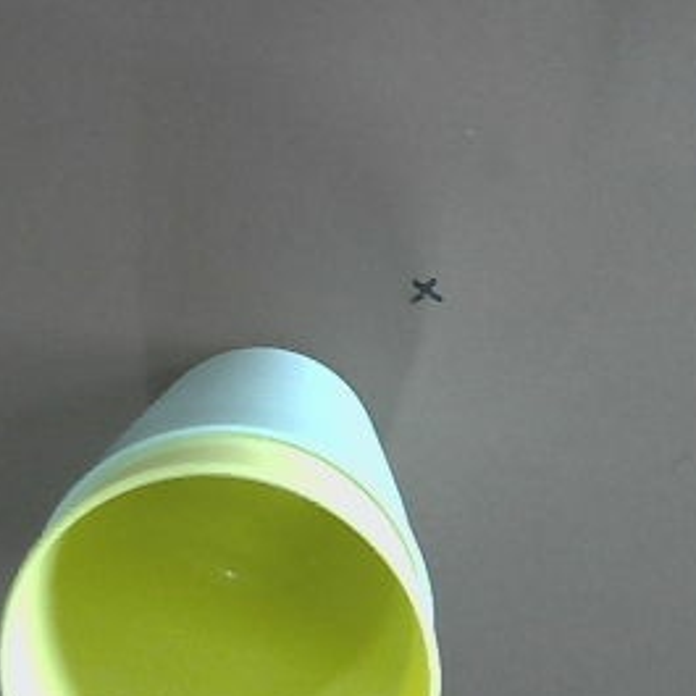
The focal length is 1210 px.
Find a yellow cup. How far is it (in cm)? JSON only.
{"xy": [219, 644], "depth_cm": 26.2}
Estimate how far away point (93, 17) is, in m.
0.310
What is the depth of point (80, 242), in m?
0.317
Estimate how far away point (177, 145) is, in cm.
31.3
